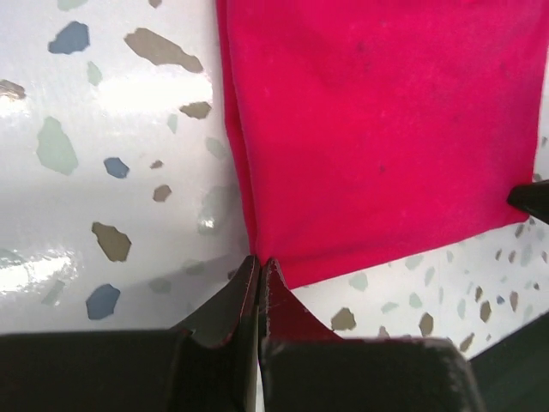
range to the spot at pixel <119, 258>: 14.0 cm
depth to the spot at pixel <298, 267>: 17.4 cm
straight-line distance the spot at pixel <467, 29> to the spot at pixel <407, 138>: 7.7 cm
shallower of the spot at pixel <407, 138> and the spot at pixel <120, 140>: the spot at pixel <120, 140>
